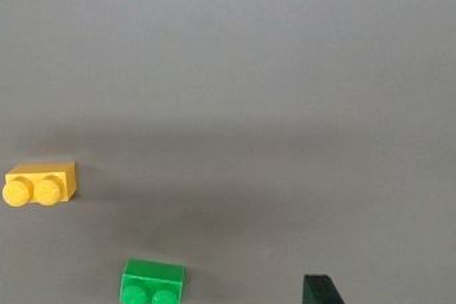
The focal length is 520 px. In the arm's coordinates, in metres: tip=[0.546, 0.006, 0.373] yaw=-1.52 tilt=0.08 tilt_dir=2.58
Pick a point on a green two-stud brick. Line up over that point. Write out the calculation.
Green two-stud brick: pixel (154, 287)
Going straight down, the gripper lands at: (193, 92)
Error right in the image ≈ -0.043 m
Error up in the image ≈ -0.193 m
Image right, in the arm's axes = (cos(yaw), sin(yaw)) = (cos(-1.52), sin(-1.52)) = (0.051, -0.999)
Image up, in the arm's axes = (-sin(yaw), cos(yaw)) = (0.999, 0.051)
Move = error right × image right + error up × image up = -0.043 × (0.051, -0.999) + (-0.193) × (0.999, 0.051) = (-0.195, 0.033) m
Target = tip + move = (0.546, 0.006) + (-0.195, 0.033) = (0.351, 0.039) m
Length of the move = √((-0.195)² + 0.033²) = 0.198 m
Lined up already (within 0.02 m)? 0.198 ≥ 0.02, so no
